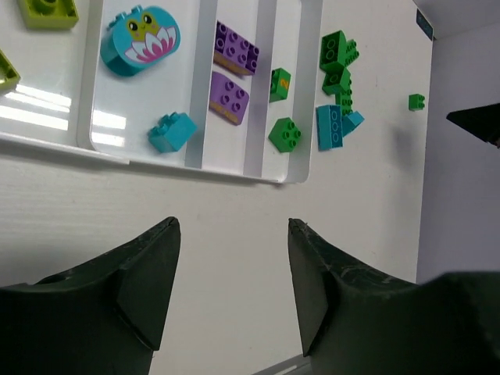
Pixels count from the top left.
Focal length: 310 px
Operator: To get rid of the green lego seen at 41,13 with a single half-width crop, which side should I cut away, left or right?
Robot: left
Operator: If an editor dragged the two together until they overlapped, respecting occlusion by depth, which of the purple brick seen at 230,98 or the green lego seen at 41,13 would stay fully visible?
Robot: the green lego
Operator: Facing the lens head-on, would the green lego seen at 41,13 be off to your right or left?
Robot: right
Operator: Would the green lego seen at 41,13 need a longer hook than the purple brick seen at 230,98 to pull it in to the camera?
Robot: no
